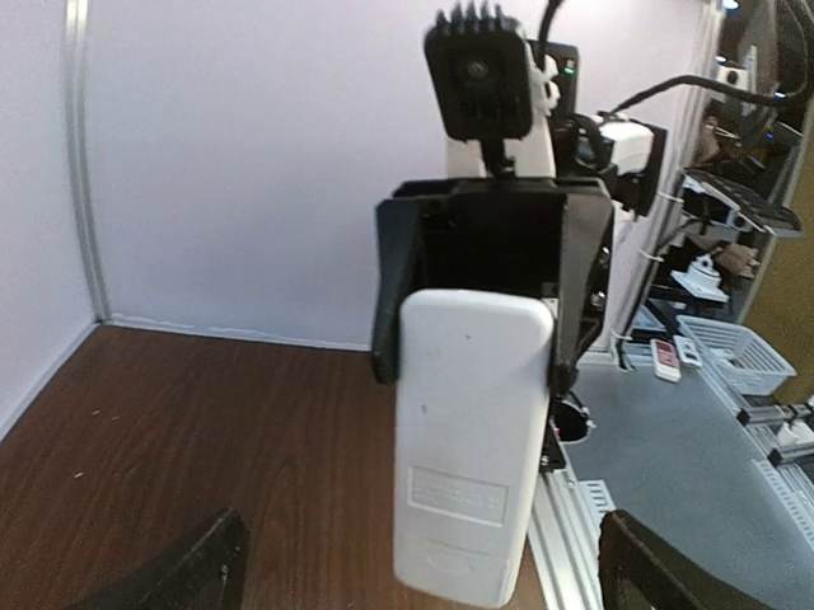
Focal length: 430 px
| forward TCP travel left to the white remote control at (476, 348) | 5.8 centimetres |
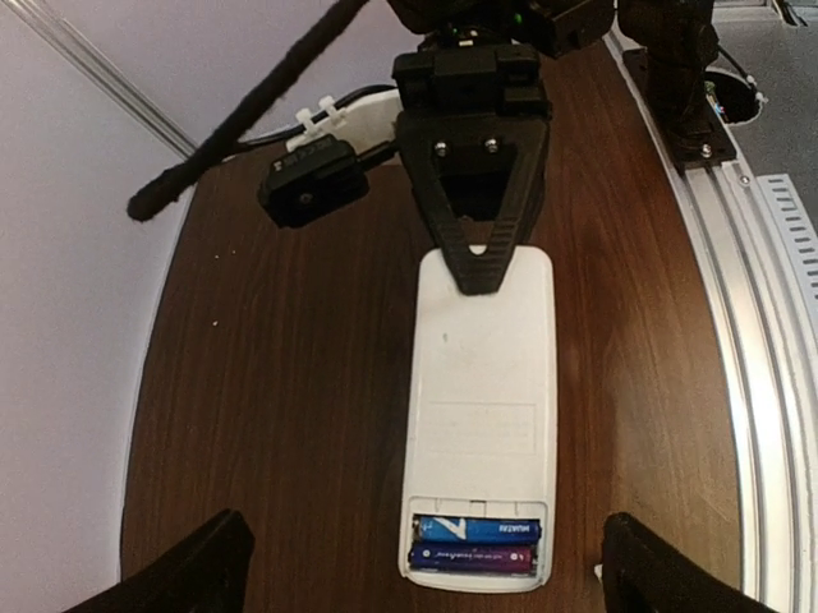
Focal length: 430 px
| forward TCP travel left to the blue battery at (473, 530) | 3.0 centimetres |
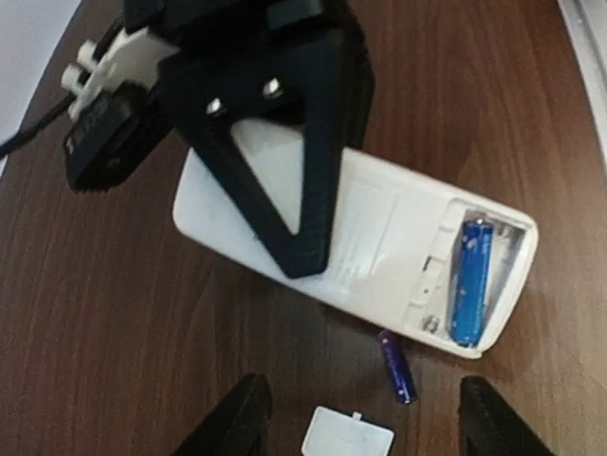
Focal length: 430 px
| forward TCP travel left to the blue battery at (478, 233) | 5.6 centimetres |
